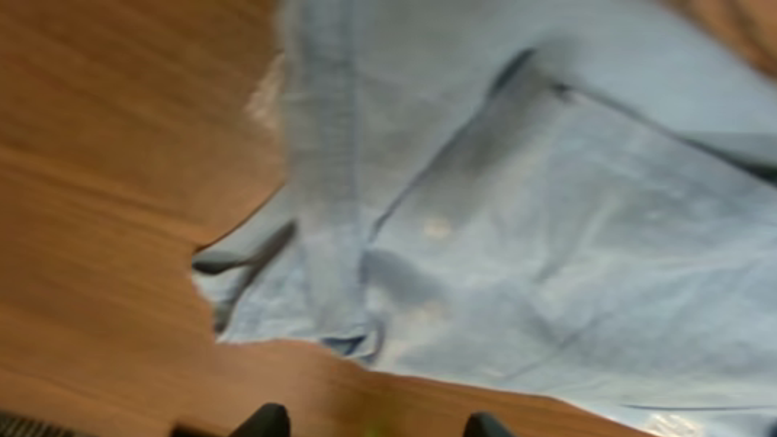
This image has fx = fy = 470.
> Side of the dusty blue garment at x=525, y=237 with respect to the end effector: left or right?
right
> How far should the end effector advance along its axis to be level with the dusty blue garment at x=525, y=237 (mm)?
approximately 93 millimeters
> In the picture from the camera on the wrist, what's the up/down difference between the dusty blue garment at x=525, y=237 and the gripper's direction line (mm)?
up 3 millimeters
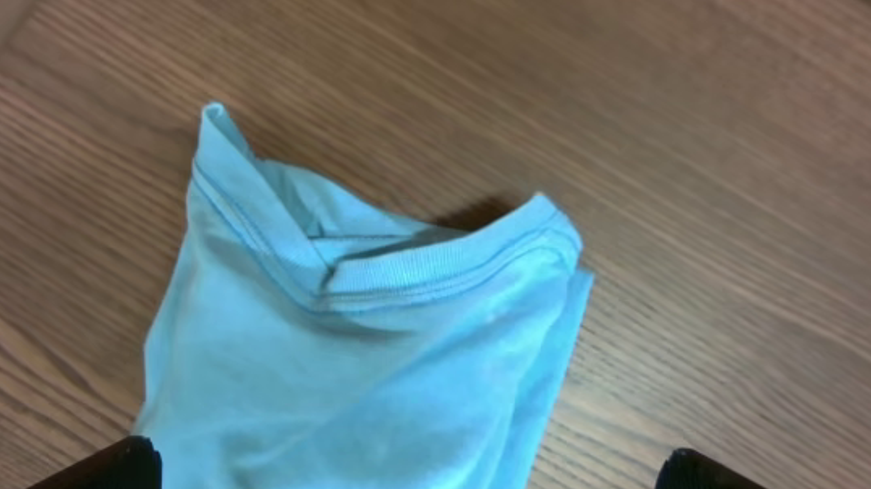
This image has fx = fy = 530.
> Side of the blue cloth at x=363, y=335 with respect to the end effector: left or right?
left
> How far should the end effector advance along its axis to be level with the blue cloth at x=363, y=335 (mm)?
approximately 117 millimeters
